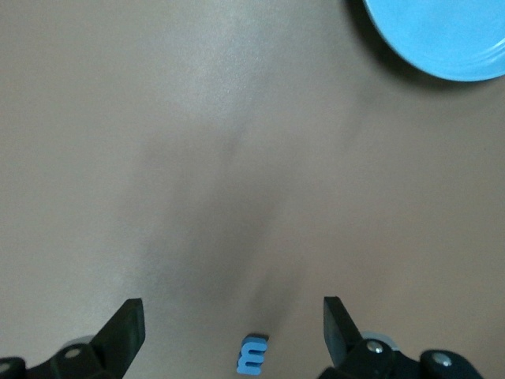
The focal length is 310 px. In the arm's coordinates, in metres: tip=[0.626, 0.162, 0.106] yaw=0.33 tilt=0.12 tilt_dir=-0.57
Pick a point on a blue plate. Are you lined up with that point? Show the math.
Blue plate: pixel (451, 39)
Going straight down, the gripper lands at: (231, 231)
Gap right in the picture ≈ 0.186 m
Gap up in the picture ≈ 0.161 m
Picture right, in the arm's axes = (cos(yaw), sin(yaw)) = (cos(0.33), sin(0.33)) = (0.946, 0.324)
Picture up, in the arm's axes = (-sin(yaw), cos(yaw)) = (-0.324, 0.946)
Move = gap right * picture right + gap up * picture up = 0.186 * (0.946, 0.324) + 0.161 * (-0.324, 0.946) = (0.124, 0.213) m
Goal = tip + move = (0.626, 0.162) + (0.124, 0.213) = (0.750, 0.375) m
Distance to move = sqrt(0.124^2 + 0.213^2) = 0.246 m
Lined up (within 0.02 m)? 0.246 >= 0.02, so no
